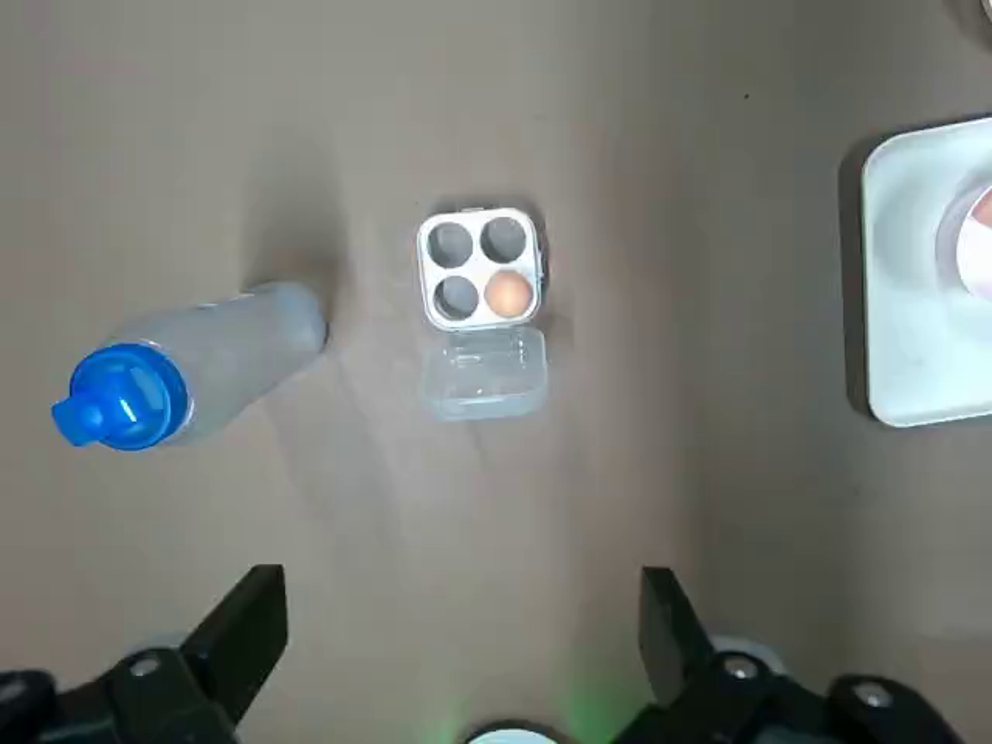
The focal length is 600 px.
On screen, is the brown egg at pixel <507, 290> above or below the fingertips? Above
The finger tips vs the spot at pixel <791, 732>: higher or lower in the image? Higher
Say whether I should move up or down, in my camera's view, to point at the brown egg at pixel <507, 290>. Up
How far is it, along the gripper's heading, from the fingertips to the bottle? About 8.0 in
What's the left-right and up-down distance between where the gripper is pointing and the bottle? Left: 7.4 in; up: 1.2 in
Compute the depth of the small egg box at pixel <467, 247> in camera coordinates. About 20.9 in
